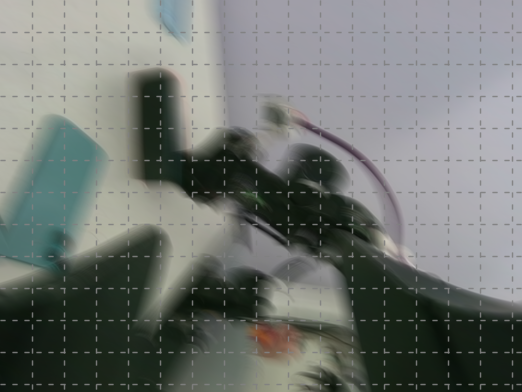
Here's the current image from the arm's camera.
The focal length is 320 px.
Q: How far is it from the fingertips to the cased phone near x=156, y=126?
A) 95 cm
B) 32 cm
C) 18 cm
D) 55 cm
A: B
